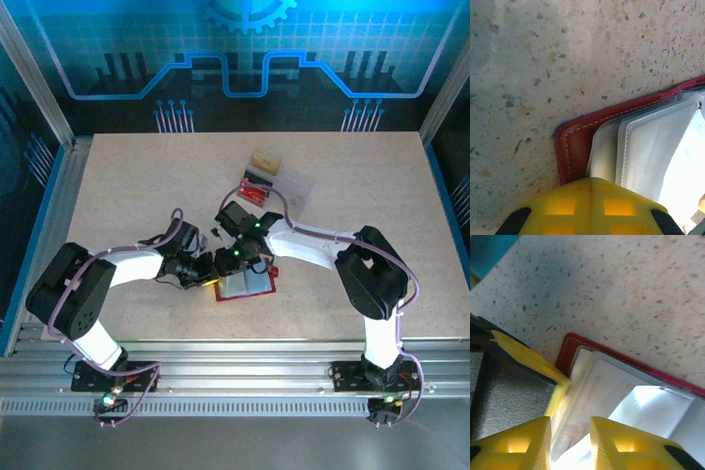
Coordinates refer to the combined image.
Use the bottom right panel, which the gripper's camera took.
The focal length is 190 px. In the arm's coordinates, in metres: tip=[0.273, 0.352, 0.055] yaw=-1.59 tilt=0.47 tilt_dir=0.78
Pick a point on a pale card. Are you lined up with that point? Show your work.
Pale card: pixel (594, 393)
Going straight down, the gripper lands at: (591, 396)
Error right in the image ≈ 0.002 m
Error up in the image ≈ 0.002 m
Image right, in the arm's axes = (cos(yaw), sin(yaw)) = (cos(-1.59), sin(-1.59)) = (-0.019, -1.000)
Image up, in the arm's axes = (-sin(yaw), cos(yaw)) = (1.000, -0.019)
Move = error right · image right + error up · image up = 0.002 · (-0.019, -1.000) + 0.002 · (1.000, -0.019) = (0.002, -0.002) m
Target = tip + move = (0.273, 0.352) + (0.002, -0.002) = (0.275, 0.350) m
Length of the move = √(0.002² + (-0.002)²) = 0.003 m
Lined up (within 0.02 m)? 0.003 < 0.02, so yes
